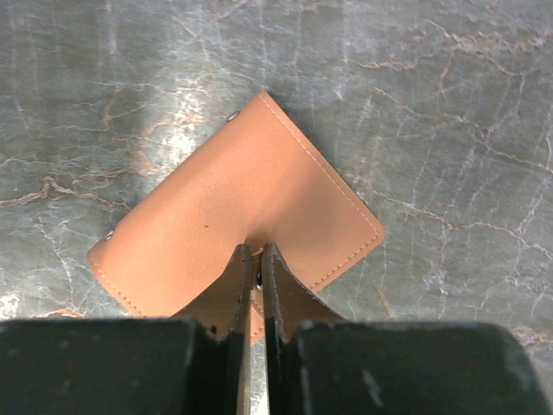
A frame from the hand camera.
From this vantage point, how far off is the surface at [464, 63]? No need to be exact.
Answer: 15 centimetres
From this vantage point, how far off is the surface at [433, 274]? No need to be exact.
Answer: 17 centimetres
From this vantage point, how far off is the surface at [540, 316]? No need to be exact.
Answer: 17 centimetres
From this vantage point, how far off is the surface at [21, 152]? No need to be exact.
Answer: 17 centimetres
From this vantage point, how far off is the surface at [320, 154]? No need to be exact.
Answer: 15 centimetres
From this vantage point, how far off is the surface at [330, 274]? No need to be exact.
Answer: 16 centimetres
